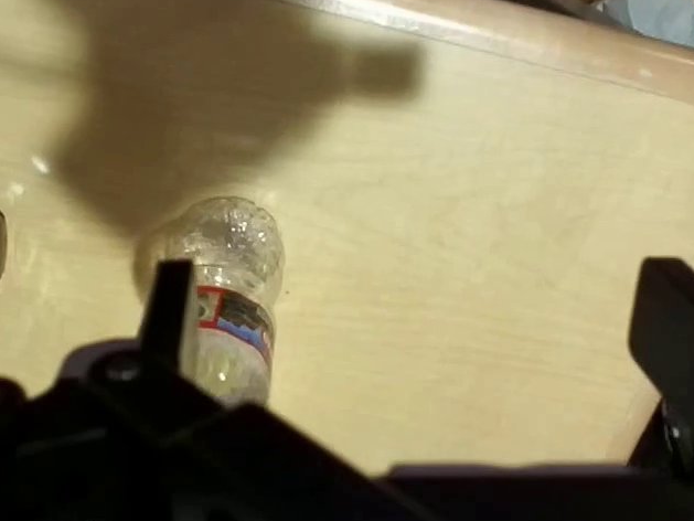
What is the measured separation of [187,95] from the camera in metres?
0.457

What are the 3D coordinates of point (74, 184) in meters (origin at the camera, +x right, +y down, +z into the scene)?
(-0.167, -0.046, 0.480)

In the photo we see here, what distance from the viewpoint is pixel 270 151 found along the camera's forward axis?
474 mm

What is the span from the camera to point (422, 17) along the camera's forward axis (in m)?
0.445

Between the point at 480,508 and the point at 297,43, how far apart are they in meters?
0.385

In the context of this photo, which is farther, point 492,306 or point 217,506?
point 492,306

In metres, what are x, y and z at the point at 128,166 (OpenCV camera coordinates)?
(-0.132, -0.057, 0.476)

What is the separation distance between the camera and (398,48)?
45.0cm

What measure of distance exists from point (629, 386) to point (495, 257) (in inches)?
5.24

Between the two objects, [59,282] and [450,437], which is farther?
[450,437]

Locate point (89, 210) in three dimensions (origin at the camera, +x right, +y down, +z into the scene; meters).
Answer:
(-0.159, -0.031, 0.488)

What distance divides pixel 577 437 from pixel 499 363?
8.2 centimetres

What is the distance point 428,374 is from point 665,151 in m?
0.200

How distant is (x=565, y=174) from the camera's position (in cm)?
48.7

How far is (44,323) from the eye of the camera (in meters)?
0.524

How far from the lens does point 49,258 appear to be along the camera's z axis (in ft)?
1.649

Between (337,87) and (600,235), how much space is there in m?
0.184

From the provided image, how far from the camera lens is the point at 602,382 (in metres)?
0.554

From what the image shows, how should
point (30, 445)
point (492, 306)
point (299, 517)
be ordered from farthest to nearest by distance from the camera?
point (492, 306), point (30, 445), point (299, 517)

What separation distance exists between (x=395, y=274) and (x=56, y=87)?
23.4 cm

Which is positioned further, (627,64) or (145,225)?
(145,225)

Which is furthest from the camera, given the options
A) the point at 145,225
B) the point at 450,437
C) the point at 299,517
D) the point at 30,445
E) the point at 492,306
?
the point at 450,437

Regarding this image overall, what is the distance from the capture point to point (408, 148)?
1.563ft
